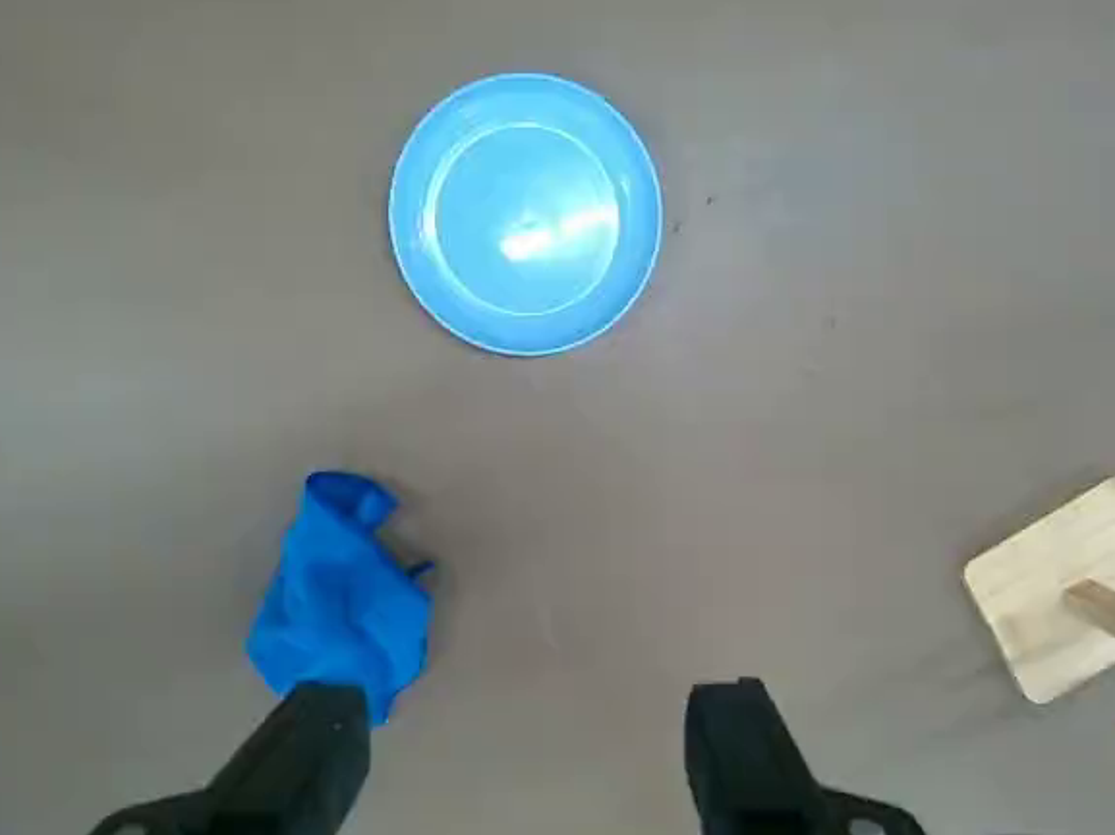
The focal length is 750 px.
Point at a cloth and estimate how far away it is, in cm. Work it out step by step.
Pixel: (341, 604)
Edges: (276, 569), (430, 621)
Apparent span = √((430 − 276)² + (621 − 569)²) = 163 px
Actual span ≈ 12.4 cm
Distance from the camera = focal length × actual span / apparent span = 750 × 12.4 / 163 = 57.1 cm
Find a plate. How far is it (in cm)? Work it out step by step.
Pixel: (526, 213)
Edges: (525, 74), (525, 354)
Apparent span = 354 − 74 = 280 px
Actual span ≈ 19.8 cm
Distance from the camera = focal length × actual span / apparent span = 750 × 19.8 / 280 = 53.0 cm
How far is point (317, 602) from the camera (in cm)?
56.5
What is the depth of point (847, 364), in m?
0.603
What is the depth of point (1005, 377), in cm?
61.3
